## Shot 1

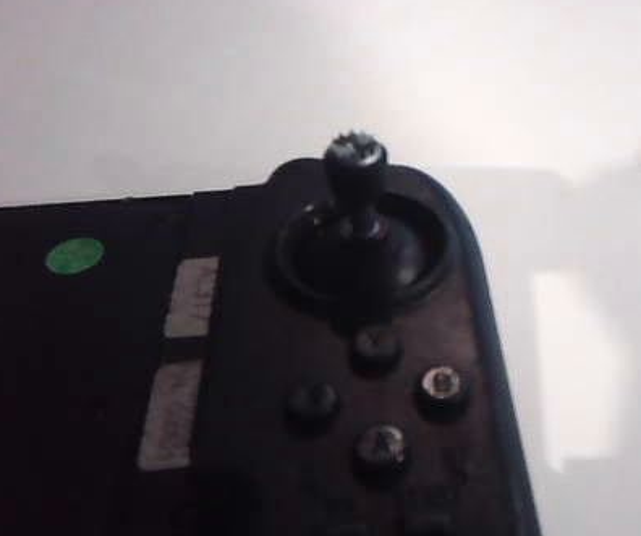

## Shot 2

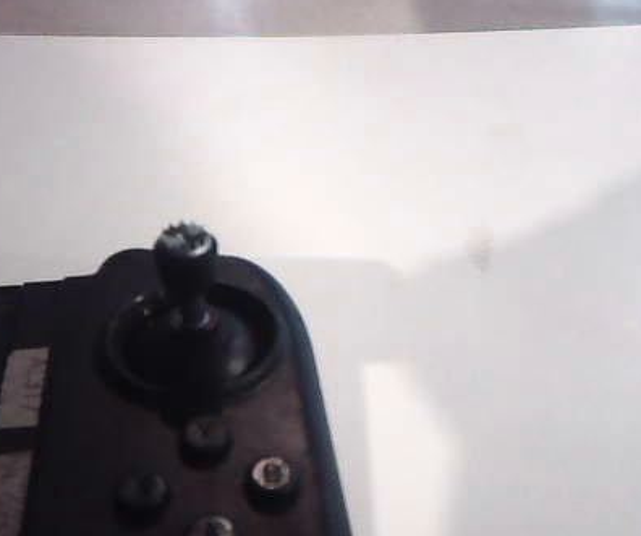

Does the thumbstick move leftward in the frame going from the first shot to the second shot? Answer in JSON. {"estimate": "yes"}
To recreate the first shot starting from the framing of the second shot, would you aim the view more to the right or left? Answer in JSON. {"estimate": "left"}
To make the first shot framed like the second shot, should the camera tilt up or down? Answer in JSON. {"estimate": "up"}
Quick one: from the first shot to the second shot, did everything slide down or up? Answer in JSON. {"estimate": "down"}
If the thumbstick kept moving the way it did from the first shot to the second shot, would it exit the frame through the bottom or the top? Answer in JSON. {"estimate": "the bottom"}
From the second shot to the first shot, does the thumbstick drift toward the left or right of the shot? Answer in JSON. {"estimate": "right"}
